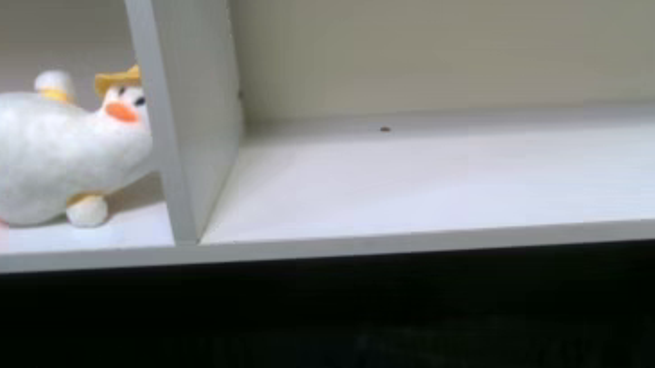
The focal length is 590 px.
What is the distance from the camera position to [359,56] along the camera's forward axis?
44.5cm

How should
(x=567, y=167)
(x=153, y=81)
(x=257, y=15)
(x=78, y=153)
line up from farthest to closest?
(x=257, y=15), (x=567, y=167), (x=78, y=153), (x=153, y=81)

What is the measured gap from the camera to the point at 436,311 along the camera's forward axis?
386mm

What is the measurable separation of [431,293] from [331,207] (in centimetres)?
11.4

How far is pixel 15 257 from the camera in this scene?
32.0 centimetres

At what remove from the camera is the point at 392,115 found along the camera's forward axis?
1.513 feet

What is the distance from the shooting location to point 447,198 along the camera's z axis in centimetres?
34.0

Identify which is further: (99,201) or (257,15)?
(257,15)

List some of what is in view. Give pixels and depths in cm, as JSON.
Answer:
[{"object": "black mat", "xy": [497, 352], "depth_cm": 34.5}, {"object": "white shelf", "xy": [587, 167], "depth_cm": 36.0}, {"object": "divider", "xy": [171, 58], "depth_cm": 29.2}, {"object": "white goose plush", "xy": [51, 155], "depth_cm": 32.1}]

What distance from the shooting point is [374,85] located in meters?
0.454

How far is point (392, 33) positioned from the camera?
0.437 meters

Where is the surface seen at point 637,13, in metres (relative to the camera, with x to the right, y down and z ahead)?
(0.230, -0.126, 0.428)

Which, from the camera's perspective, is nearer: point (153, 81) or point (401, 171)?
point (153, 81)

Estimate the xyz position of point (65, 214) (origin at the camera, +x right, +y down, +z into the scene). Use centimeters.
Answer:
(-15.3, 1.8, 35.0)

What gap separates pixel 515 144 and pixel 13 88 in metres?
0.366

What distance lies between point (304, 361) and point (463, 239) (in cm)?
12.6

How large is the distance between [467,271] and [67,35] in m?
0.329

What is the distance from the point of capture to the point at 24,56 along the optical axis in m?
0.429
